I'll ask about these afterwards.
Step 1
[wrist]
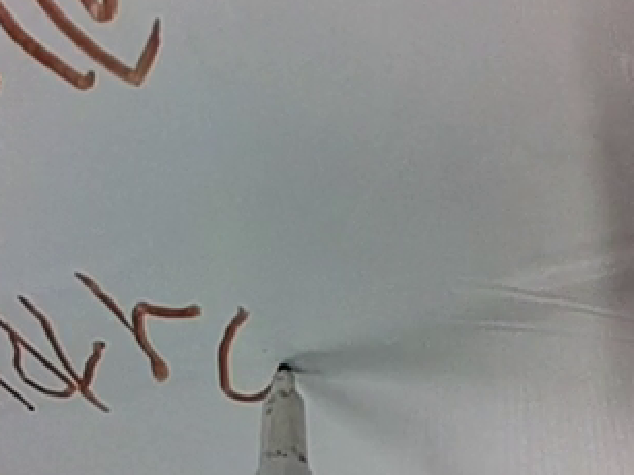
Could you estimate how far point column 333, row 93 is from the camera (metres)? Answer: Somewhere near 0.104 m.
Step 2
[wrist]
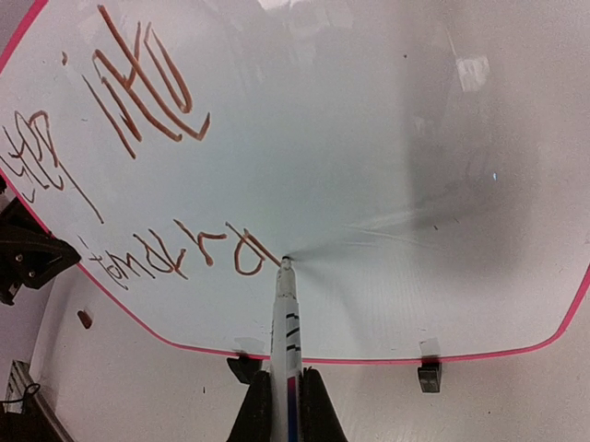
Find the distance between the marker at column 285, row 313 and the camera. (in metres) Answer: 0.115 m from the camera.
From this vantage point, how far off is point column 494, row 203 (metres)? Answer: Close to 0.100 m.
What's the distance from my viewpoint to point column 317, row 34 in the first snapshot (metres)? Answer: 0.098 m from the camera.
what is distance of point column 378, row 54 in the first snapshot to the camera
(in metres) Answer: Close to 0.098 m.
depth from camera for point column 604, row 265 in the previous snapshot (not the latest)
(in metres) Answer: Maybe 0.111 m.
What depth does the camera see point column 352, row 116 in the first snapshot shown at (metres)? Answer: Roughly 0.106 m from the viewpoint.
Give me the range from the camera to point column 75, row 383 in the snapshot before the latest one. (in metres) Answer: The depth is 0.176 m.
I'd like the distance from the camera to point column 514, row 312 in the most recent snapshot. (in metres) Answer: Roughly 0.139 m from the viewpoint.
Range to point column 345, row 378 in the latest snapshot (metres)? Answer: 0.232 m.
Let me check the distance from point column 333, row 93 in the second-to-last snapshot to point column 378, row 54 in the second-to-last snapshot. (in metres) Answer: Around 0.010 m.
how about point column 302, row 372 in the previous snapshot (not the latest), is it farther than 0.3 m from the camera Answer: no
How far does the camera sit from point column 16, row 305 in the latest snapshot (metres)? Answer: 0.474 m or so.
